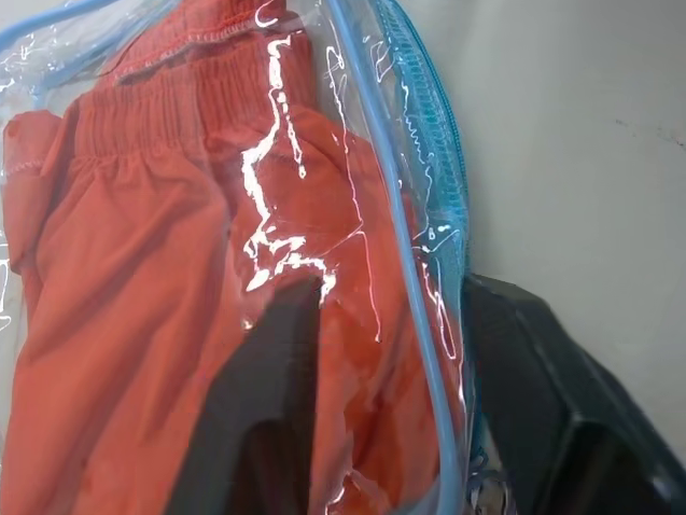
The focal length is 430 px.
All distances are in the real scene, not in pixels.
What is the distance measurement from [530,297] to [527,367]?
1.6 centimetres

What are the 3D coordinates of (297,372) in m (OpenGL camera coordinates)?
(-0.007, -0.018, -0.067)

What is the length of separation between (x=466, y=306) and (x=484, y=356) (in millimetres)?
11

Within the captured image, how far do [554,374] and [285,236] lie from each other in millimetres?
89

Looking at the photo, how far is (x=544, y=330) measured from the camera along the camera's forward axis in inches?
2.75

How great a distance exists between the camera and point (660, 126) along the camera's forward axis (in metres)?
0.13

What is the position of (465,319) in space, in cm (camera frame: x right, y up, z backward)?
(2.6, -1.3, -8.9)

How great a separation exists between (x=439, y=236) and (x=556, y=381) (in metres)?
0.06

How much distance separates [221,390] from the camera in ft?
0.20

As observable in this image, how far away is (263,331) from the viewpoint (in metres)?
0.07

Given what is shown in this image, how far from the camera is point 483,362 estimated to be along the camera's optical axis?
84 mm

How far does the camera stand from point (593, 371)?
6.5 cm

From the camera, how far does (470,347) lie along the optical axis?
0.09 metres

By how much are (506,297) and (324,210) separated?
6.8 cm

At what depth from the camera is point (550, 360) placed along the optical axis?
6.4 centimetres

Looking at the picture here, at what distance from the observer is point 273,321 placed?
75 millimetres

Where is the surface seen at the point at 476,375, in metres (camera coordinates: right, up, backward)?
(0.027, -0.024, -0.086)
